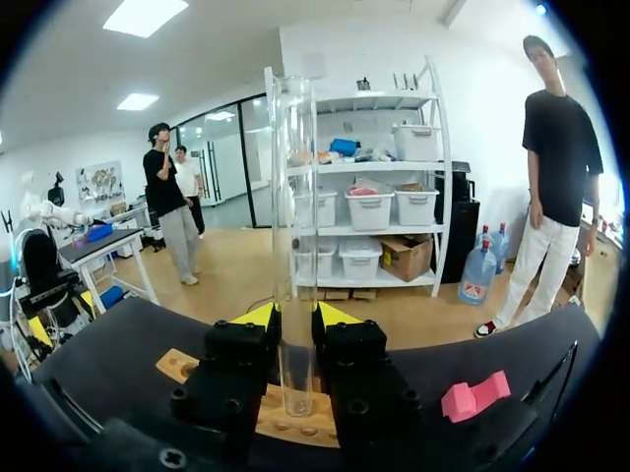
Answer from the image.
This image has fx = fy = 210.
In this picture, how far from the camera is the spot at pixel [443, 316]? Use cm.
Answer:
Somewhere near 111.9 centimeters.
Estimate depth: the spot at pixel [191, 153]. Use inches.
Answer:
The spot at pixel [191, 153] sits about 141.6 inches away.
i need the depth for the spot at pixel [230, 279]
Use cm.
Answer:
200.8 centimeters or so.
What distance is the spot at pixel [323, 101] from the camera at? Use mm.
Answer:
Estimated at 1217 millimeters.
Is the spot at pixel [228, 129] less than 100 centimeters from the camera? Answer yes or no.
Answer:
no
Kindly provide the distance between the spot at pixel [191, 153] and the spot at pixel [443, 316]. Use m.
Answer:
It comes to 4.605 meters.
